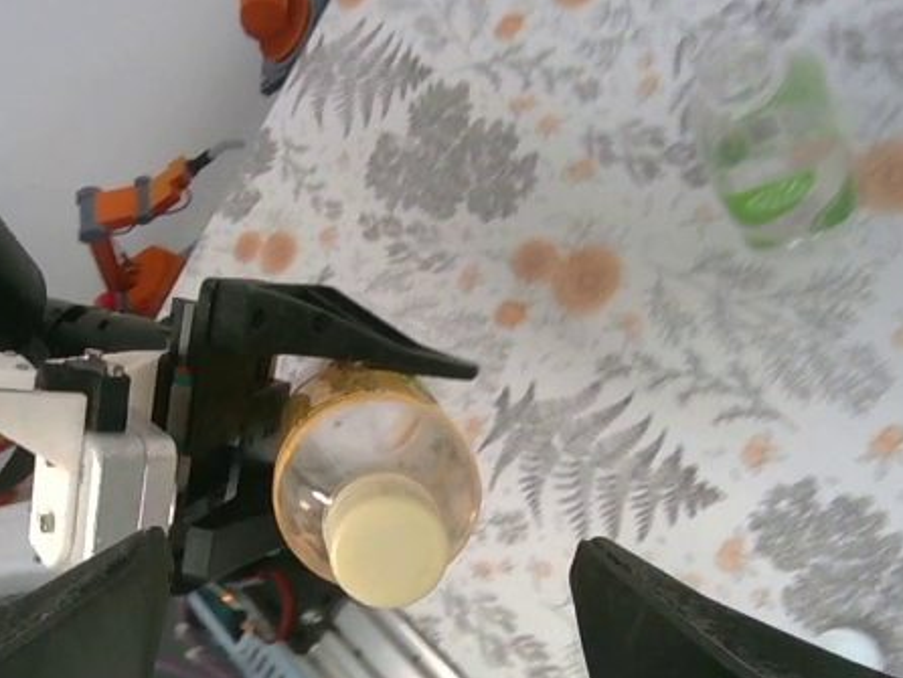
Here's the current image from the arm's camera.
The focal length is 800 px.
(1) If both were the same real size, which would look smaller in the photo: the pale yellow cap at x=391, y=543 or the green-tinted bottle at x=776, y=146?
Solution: the green-tinted bottle
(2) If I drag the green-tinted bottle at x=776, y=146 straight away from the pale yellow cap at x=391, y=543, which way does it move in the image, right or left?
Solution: right
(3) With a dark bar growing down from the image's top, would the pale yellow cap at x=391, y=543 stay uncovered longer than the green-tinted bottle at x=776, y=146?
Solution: yes
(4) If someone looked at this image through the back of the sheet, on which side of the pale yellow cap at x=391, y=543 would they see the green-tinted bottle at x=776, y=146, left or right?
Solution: left
